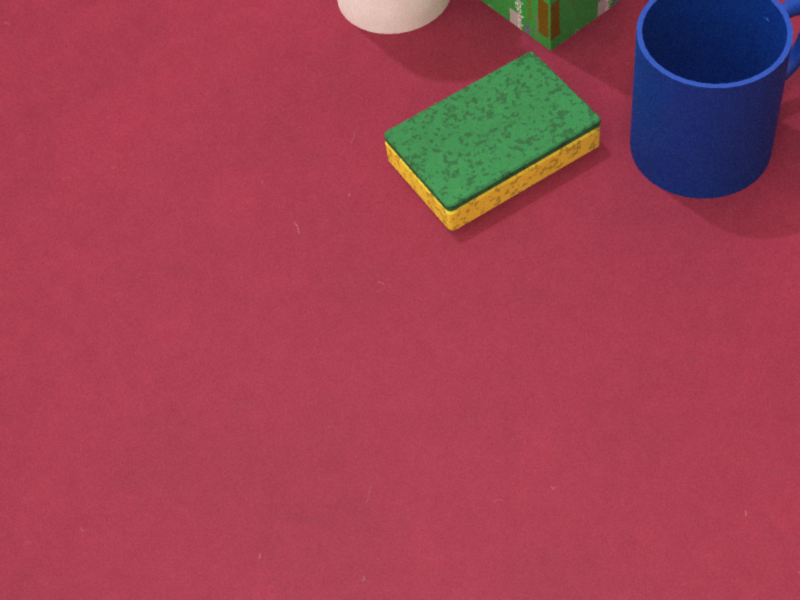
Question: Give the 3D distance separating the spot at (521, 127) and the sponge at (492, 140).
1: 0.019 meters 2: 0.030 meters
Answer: 1

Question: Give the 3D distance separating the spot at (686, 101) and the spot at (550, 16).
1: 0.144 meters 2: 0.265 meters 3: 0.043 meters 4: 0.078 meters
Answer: 1

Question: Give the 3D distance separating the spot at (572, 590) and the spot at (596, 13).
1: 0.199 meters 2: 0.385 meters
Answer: 2

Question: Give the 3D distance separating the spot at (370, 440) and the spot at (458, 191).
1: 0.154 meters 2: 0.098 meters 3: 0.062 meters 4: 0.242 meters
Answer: 1

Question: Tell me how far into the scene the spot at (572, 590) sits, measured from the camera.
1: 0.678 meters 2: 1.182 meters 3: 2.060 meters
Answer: 1

